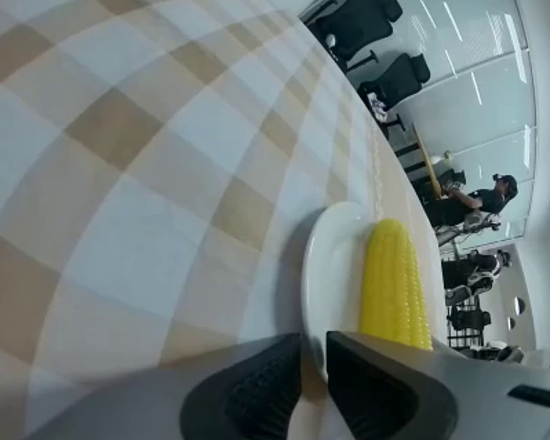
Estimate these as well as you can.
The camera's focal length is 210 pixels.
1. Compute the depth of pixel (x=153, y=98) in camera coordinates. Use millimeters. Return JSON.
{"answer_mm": 89}
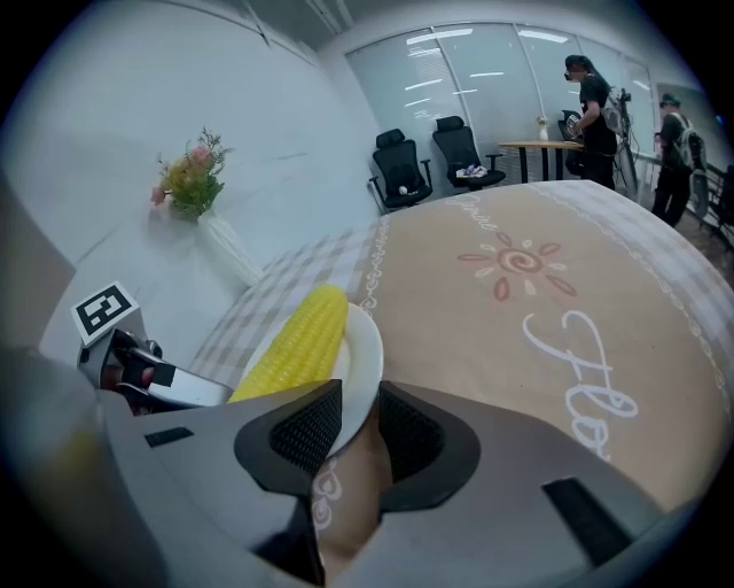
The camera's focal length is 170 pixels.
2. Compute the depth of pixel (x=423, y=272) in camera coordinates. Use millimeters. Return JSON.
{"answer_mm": 177}
